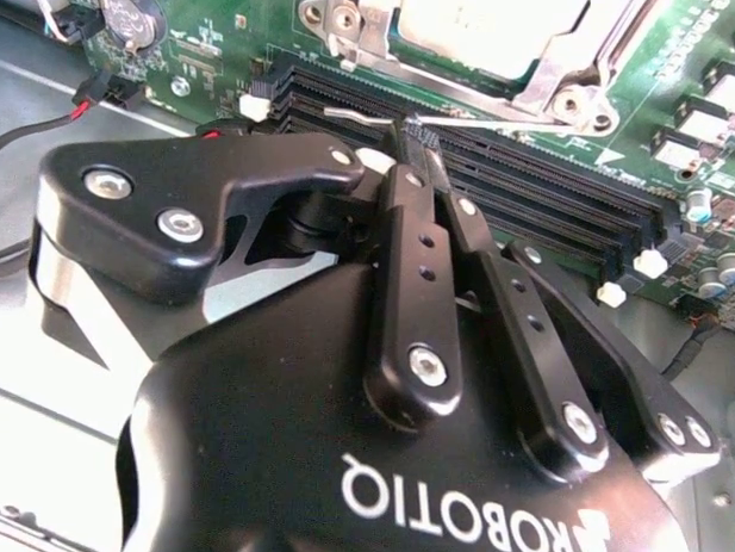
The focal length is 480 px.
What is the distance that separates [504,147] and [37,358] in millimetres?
159

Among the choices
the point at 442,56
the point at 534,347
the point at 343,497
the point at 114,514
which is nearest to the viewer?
the point at 343,497

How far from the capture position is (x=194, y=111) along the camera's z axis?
0.641ft

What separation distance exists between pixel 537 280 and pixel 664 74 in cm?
7.5

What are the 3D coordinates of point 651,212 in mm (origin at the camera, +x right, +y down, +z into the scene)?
(94, -21, 158)

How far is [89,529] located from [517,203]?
6.45 inches

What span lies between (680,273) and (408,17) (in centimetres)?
13.6

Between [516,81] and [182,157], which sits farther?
[516,81]

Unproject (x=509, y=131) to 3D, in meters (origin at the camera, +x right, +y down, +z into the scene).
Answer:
(0.046, -0.047, 0.156)

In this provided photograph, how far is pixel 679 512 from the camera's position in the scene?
0.151 m

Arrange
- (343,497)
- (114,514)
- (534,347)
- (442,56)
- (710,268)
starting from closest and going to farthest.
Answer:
(343,497) → (534,347) → (114,514) → (442,56) → (710,268)

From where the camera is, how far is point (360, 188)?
108 millimetres

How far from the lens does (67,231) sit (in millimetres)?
66

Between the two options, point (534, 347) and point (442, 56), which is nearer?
point (534, 347)

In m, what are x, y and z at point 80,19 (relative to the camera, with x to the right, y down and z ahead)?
(-0.103, -0.092, 0.167)

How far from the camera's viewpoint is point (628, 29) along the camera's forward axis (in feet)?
0.390

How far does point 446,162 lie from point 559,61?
0.170ft

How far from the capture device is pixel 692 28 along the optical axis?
0.387ft

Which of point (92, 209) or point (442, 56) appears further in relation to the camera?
point (442, 56)

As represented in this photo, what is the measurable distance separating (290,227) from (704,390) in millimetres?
168

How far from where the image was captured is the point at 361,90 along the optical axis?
15.8 cm

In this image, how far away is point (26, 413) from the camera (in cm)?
12.8

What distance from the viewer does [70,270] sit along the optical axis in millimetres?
70
